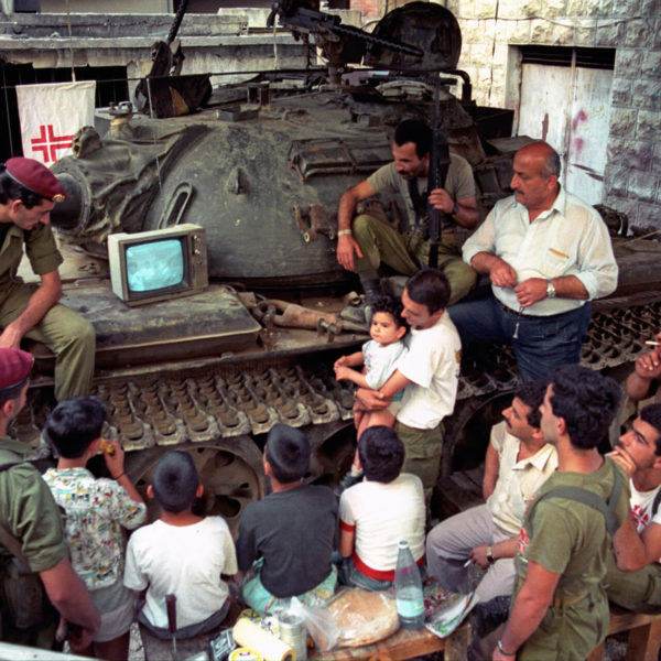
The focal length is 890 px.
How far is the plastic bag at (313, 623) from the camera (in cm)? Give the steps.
Opposite edges: (293, 597), (332, 648)
Actual span ≈ 29.8 cm
Span in pixels = √((332 − 293)² + (648 − 597)²) = 64 px
Distance from the camera = focal length × actual span ÷ span in pixels = 890 × 29.8 ÷ 64 = 414.4 cm
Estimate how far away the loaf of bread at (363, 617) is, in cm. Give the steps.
Opposite edges: (331, 617), (398, 617)
Actual span ≈ 31.4 cm
Span in pixels = 398 − 331 = 67 px
Distance from the camera = focal length × actual span ÷ span in pixels = 890 × 31.4 ÷ 67 = 417.1 cm
